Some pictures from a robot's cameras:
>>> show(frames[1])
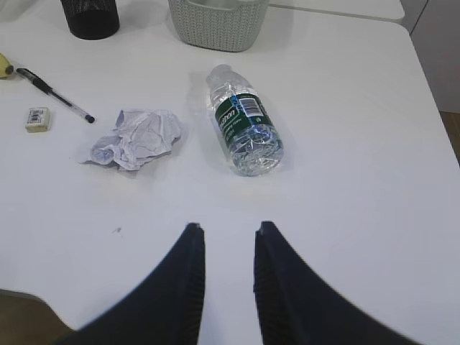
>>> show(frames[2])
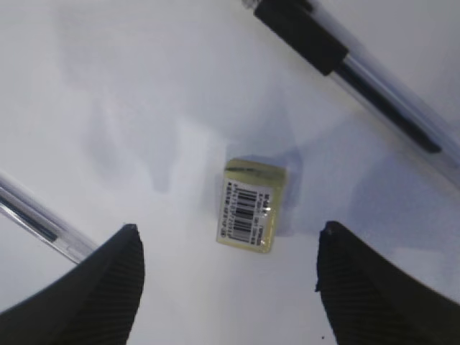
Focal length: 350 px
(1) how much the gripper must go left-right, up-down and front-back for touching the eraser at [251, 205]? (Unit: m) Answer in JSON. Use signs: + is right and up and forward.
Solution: {"right_m": 0.01, "up_m": 0.00, "forward_m": 0.01}
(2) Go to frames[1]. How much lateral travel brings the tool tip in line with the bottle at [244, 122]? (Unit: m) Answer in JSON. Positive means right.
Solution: {"right_m": 0.02}
